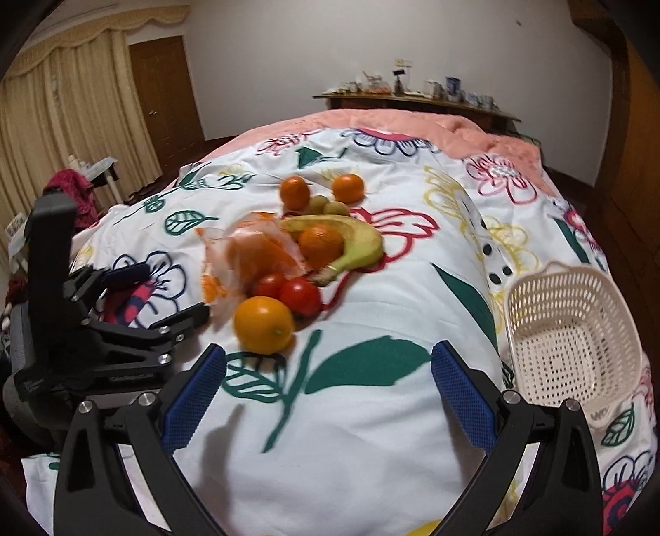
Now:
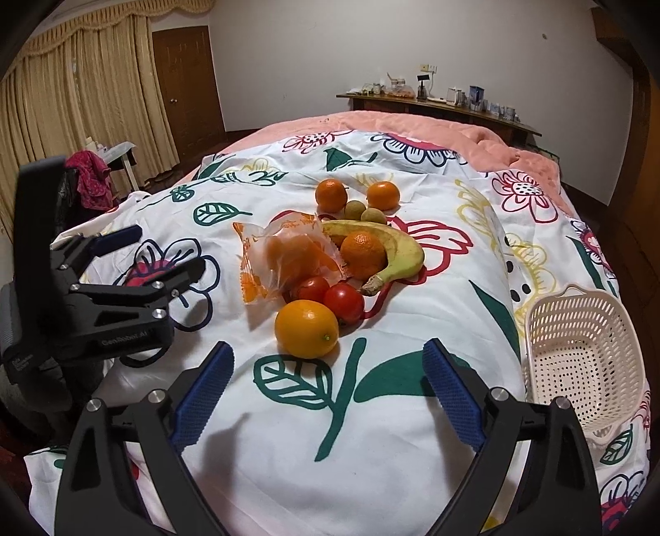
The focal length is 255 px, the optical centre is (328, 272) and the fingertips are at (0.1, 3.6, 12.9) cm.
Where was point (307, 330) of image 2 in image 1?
[260, 326]
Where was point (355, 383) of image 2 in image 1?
[307, 375]
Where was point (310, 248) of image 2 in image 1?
[265, 245]
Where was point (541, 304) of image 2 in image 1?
[520, 285]
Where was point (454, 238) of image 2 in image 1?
[418, 223]
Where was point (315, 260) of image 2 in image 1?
[272, 257]
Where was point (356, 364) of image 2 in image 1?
[310, 356]
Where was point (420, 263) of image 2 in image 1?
[378, 250]
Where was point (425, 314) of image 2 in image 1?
[383, 301]
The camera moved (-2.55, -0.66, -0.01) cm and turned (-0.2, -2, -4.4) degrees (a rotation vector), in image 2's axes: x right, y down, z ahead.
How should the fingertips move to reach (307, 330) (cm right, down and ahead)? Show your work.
Same point in image 1: (260, 326)
Lens distortion: too large to triangulate
Depth ≈ 14.5 cm
Right of the camera = (x - centre x) * depth / focal length = (307 - 328) * 14.5 / 255 = -1.2 cm
Down from the camera = (y - centre y) * depth / focal length = (330 - 272) * 14.5 / 255 = 3.3 cm
From the fingertips = (right, down, depth) - fingertips = (-1.2, 3.3, 14.5) - (0.1, 3.6, 12.9) = (-1.3, -0.3, 1.6) cm
If I closed now, would that point be between the fingertips? no
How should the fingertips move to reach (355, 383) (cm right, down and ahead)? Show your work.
Same point in image 1: (307, 375)
Lens distortion: too large to triangulate
Depth ≈ 12.7 cm
Right of the camera ≈ 1.5 cm
Down from the camera ≈ 6.0 cm
From the fingertips = (right, down, depth) - fingertips = (1.5, 6.0, 12.7) - (0.1, 3.6, 12.9) = (1.4, 2.4, -0.2) cm
If I closed now, would that point be between the fingertips? no
